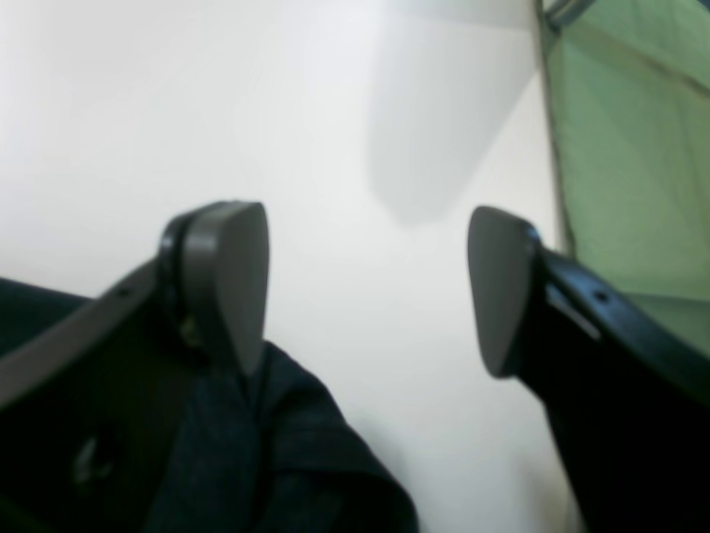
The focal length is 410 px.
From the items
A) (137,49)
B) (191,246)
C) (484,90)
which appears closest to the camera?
(191,246)

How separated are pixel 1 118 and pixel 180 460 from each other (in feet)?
0.506

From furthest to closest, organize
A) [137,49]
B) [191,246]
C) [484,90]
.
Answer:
[484,90], [137,49], [191,246]

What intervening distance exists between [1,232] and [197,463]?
11.5 centimetres

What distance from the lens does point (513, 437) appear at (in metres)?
0.223

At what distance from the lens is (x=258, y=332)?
0.308 ft

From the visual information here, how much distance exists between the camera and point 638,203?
330 mm

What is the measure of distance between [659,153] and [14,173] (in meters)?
0.473

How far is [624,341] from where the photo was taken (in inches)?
2.32

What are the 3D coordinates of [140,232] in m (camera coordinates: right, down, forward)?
(-0.092, -0.014, 0.176)

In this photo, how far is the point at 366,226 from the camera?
22.2cm

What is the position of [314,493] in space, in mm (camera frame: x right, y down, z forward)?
(-16, 90, 161)

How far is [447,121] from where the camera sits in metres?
0.270

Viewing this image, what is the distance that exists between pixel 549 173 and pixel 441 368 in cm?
17.8

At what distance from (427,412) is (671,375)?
16.6 cm

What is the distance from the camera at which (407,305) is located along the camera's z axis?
21.9 cm

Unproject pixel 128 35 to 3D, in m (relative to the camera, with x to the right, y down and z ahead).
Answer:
(-0.109, -0.111, 0.197)

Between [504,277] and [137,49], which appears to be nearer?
[504,277]

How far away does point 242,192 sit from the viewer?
19.9 cm

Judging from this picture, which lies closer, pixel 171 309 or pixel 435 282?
pixel 171 309

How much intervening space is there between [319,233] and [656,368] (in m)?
0.169

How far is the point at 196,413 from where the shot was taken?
6.05 inches

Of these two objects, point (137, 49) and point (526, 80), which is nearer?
point (137, 49)
